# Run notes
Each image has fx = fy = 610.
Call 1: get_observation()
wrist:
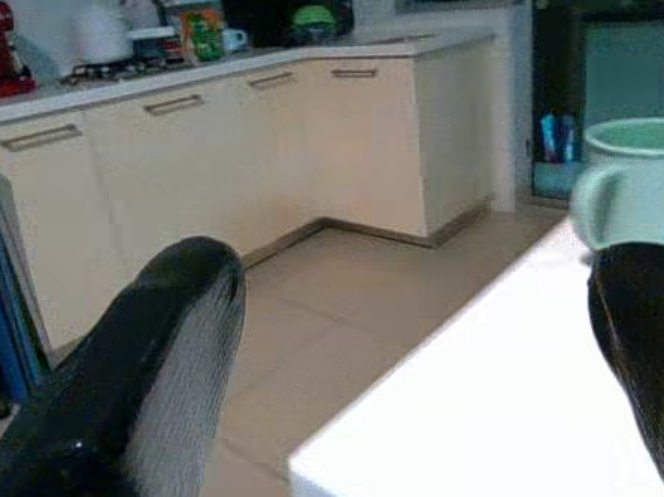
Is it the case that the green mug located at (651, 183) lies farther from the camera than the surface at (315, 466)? yes
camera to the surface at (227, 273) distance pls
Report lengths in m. About 0.096 meters.
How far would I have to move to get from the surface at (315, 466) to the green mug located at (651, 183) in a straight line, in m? They're about 0.233 meters apart.
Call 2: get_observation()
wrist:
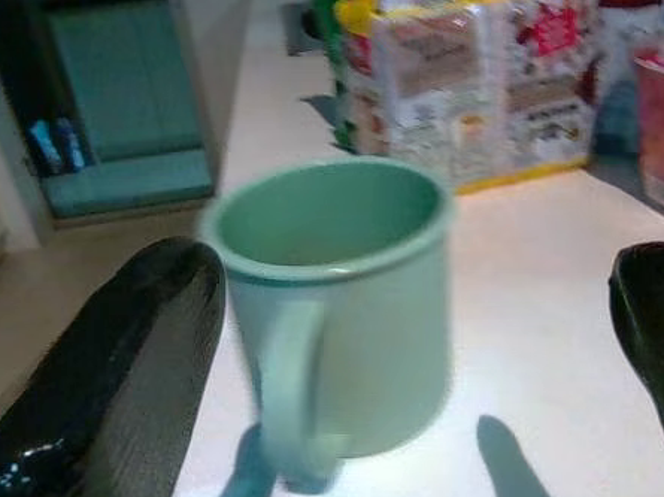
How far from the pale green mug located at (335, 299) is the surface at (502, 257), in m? About 0.141 meters apart.
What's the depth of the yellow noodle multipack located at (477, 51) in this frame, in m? Maybe 0.311 meters.
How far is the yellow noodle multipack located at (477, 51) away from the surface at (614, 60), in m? Somewhere around 0.085 meters.
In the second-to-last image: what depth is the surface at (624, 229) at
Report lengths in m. Maybe 0.336 meters.
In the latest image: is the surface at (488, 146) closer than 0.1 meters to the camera no
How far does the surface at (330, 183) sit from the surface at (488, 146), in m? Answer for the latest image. ~0.150 meters
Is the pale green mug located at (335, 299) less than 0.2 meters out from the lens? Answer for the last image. yes
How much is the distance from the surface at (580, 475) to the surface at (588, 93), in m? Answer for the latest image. About 0.232 meters, straight-line.
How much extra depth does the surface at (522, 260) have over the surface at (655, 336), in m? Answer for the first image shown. by 0.286 meters
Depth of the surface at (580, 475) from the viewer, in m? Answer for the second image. The depth is 0.178 meters.
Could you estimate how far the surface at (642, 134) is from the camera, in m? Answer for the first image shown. 0.363 meters or so.
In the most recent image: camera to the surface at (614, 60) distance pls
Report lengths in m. Maybe 0.328 meters.
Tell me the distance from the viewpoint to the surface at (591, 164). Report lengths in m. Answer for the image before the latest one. Roughly 0.339 meters.
